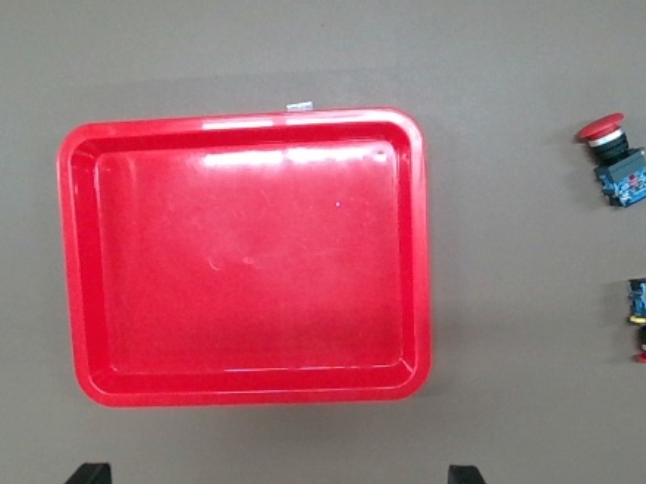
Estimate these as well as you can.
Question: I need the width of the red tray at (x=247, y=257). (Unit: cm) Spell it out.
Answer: Thirty-three centimetres.

